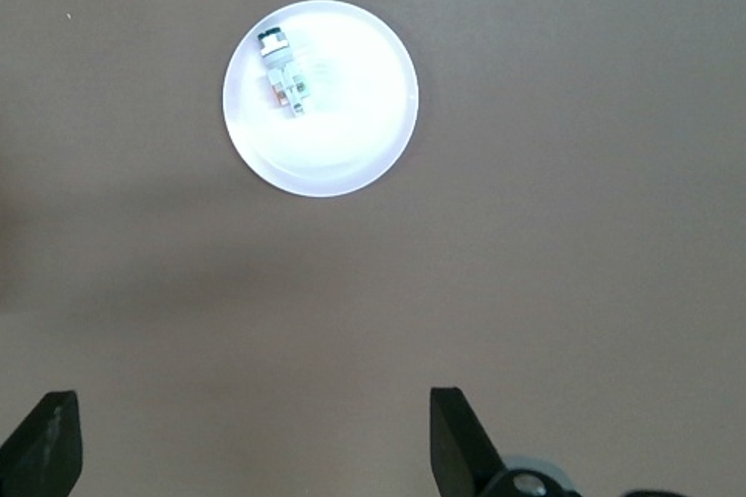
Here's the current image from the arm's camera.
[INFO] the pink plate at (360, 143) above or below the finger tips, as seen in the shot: Above.
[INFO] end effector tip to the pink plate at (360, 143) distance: 44 centimetres.
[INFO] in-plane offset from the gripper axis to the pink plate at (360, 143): Right by 8 centimetres and up by 5 centimetres.
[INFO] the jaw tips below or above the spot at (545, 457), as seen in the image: Above.
